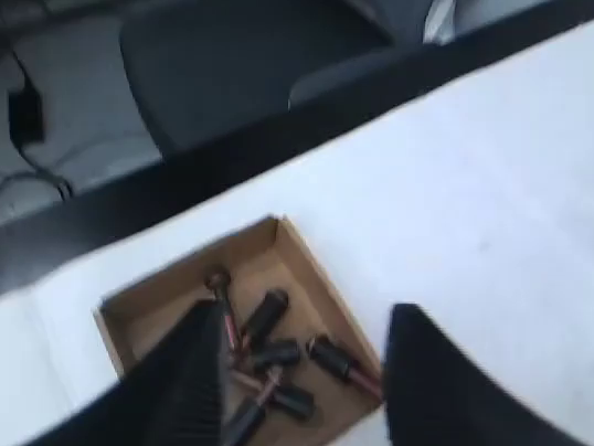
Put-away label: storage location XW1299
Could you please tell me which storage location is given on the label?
XW1299
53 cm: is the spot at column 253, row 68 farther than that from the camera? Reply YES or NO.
YES
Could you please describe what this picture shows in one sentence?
An open box holding several dark, cylindrical handle-like objects sits on a white surface, with the dark tips of a gripper in the foreground and what looks like a dark chair beyond the edge.
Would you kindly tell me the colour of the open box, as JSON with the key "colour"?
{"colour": "brown"}
